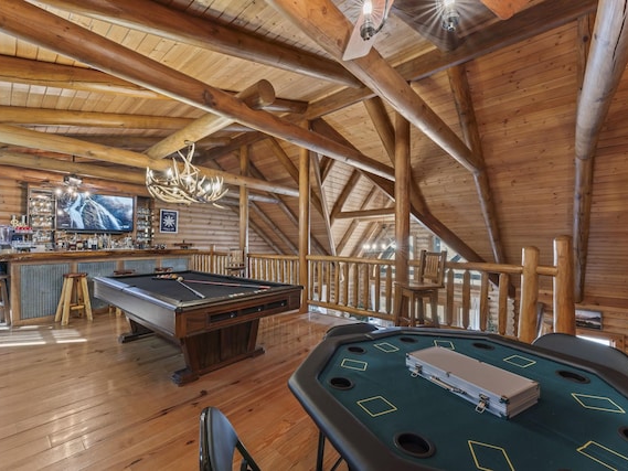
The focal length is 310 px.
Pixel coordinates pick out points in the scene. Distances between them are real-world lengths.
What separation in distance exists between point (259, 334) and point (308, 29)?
3407 millimetres

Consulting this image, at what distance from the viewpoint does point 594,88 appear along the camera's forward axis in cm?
245

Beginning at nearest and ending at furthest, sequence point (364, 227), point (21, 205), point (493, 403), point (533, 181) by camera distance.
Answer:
point (493, 403)
point (533, 181)
point (21, 205)
point (364, 227)

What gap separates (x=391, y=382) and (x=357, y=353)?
301 mm

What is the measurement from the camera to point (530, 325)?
275 centimetres

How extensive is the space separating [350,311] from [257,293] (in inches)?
84.3

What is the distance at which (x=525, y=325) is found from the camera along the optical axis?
2762 millimetres

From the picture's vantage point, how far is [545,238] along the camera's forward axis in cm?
574

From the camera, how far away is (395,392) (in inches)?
42.8

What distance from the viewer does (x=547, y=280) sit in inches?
253

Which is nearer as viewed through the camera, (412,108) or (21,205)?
(412,108)

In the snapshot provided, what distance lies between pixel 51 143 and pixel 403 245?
4.75 metres

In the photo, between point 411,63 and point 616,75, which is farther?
point 411,63

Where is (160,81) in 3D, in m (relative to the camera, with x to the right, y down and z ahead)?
(-1.24, -1.25, 2.45)

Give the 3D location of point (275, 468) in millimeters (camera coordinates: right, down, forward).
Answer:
(-215, 1287, 1691)

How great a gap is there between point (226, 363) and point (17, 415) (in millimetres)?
1501

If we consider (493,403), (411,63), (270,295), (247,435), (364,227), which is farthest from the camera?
(364,227)

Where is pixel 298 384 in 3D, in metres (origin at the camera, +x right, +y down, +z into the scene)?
(-0.06, 0.54, 1.11)

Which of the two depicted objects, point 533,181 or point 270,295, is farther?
point 533,181

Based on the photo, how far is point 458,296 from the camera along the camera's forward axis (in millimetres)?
8442

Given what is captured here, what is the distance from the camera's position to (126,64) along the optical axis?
2234mm

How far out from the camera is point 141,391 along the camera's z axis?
246 centimetres

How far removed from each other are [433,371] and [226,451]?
78 cm
